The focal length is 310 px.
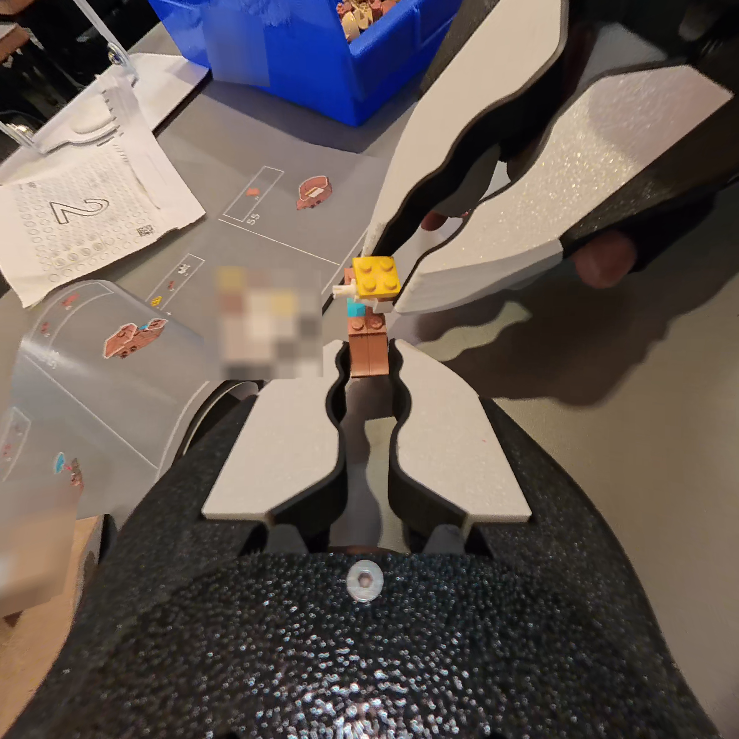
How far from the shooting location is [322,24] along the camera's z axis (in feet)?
0.617

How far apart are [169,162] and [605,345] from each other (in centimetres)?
36.3

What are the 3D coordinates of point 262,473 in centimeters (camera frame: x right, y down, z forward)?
(-2.4, 2.4, 7.0)

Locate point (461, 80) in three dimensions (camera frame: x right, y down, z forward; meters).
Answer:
(0.029, -0.090, 0.096)

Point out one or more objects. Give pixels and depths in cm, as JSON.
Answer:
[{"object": "small brown brick assembly", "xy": [368, 348], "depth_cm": 12.8}, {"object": "yellow plate", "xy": [377, 276], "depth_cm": 11.6}, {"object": "printed white sheet", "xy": [80, 216], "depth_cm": 25.7}, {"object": "open instruction booklet", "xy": [100, 360], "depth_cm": 15.9}]

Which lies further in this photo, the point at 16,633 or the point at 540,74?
the point at 16,633

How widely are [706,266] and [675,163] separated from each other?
0.130 metres

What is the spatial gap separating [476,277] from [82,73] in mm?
2418

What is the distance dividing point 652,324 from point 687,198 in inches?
3.99

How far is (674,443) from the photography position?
0.132 metres

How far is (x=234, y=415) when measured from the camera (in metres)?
0.086

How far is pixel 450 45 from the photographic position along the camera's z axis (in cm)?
9.8

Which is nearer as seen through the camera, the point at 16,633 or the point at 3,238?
the point at 16,633

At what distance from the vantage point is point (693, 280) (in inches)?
6.11

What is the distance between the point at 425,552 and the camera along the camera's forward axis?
56mm

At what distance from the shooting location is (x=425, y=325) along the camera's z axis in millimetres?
175

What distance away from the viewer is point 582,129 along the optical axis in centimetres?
8.1

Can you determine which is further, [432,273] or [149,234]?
[149,234]
